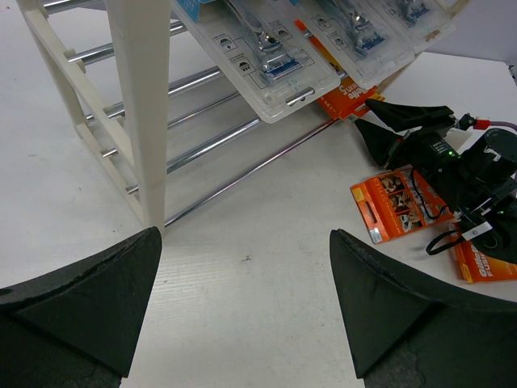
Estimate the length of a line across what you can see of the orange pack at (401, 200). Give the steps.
Real size ≈ 9.9 cm
Edges: (392, 172), (412, 232)
Size in the image = √((412 − 392)² + (232 − 172)²) = 63 px
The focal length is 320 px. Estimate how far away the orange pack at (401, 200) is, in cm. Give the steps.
Distance from the camera = focal length × real size / size in the image = 320 × 9.9 / 63 = 50.3 cm
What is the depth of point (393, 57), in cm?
34.1
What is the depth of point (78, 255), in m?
0.367
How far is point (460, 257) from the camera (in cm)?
49.6
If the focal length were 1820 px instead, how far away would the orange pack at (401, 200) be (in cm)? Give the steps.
Distance from the camera = focal length × real size / size in the image = 1820 × 9.9 / 63 = 286.0 cm
